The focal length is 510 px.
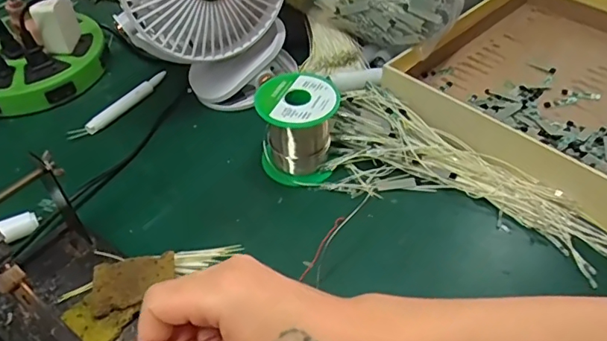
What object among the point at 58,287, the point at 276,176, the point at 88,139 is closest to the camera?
the point at 58,287

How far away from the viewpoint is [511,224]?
15.97 inches

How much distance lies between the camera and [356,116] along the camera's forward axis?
0.48 m

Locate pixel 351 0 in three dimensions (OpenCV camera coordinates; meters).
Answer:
(0.049, -0.175, 0.522)

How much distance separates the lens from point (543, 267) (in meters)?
0.38

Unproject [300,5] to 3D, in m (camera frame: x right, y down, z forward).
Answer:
(-0.003, -0.181, 0.557)

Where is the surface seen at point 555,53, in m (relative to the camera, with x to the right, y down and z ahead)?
(0.300, -0.140, 0.606)

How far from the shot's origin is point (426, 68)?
0.54m

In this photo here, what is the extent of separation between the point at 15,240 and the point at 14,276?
0.18 metres

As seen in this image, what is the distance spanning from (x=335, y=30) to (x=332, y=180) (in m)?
0.19

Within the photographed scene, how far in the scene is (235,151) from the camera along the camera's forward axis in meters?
0.48

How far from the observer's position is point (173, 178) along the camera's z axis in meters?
0.46

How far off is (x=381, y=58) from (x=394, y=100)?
90 millimetres

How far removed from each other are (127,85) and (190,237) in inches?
8.81

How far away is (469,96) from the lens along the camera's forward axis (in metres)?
0.52

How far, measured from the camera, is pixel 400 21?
0.51m

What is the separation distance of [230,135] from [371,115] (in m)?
0.14

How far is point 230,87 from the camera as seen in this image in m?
0.53

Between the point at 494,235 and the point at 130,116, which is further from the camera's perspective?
the point at 130,116

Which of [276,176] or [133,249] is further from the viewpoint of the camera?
[276,176]

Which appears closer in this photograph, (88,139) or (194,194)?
(194,194)

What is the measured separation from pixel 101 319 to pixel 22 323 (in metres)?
0.06

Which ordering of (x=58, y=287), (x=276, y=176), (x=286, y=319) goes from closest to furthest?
(x=286, y=319) → (x=58, y=287) → (x=276, y=176)
